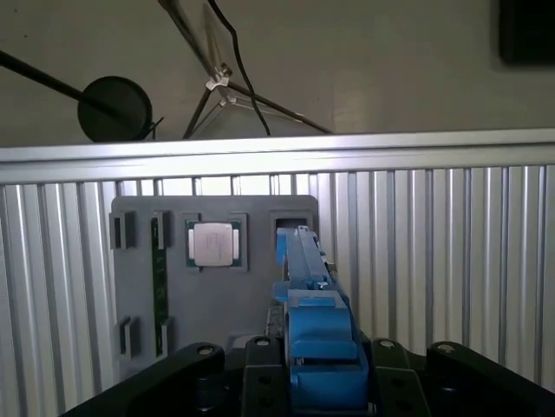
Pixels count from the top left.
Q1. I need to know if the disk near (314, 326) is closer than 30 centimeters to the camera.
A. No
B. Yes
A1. B

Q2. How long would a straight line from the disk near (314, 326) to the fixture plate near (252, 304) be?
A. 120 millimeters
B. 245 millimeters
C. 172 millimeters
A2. B

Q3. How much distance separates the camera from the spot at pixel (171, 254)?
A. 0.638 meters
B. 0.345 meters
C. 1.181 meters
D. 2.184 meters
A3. B

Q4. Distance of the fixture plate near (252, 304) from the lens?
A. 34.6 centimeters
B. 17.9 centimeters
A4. A

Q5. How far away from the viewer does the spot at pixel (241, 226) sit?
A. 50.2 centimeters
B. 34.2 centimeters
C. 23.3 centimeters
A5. B

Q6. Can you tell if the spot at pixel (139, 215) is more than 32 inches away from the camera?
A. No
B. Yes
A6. A

